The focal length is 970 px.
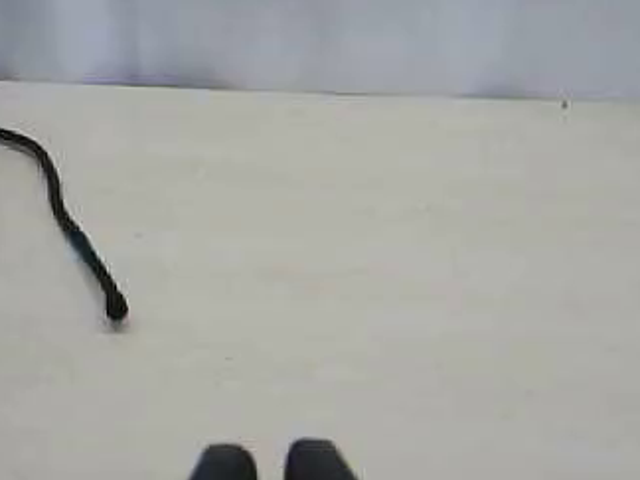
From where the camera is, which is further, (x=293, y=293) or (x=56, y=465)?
(x=293, y=293)

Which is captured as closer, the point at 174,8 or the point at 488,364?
the point at 488,364

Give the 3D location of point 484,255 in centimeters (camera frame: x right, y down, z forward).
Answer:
(8.8, 0.9, 53.4)

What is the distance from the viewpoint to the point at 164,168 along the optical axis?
0.606 m

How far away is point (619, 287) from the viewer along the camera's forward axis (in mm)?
513

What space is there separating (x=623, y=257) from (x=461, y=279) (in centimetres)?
9.3

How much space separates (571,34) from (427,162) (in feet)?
0.489

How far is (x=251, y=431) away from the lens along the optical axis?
0.398 m

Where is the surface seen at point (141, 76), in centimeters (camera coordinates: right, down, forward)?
(-13.2, -12.1, 72.0)

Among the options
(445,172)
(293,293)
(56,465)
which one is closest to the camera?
(56,465)

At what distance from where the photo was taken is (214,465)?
11.6 centimetres

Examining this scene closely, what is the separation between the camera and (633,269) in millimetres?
527

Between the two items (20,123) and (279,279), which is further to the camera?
(20,123)

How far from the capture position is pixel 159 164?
0.611m

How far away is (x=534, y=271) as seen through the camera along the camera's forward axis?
0.523 m

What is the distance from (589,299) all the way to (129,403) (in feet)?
0.781

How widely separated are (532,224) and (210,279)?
0.628 feet

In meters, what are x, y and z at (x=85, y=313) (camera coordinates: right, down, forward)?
(-0.114, 0.035, 0.465)

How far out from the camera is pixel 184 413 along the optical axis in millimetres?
405

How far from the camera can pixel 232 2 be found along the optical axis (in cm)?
68.5

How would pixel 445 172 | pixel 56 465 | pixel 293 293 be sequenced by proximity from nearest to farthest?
1. pixel 56 465
2. pixel 293 293
3. pixel 445 172

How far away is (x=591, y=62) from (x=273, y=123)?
0.735 feet

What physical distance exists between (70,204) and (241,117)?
0.163 metres
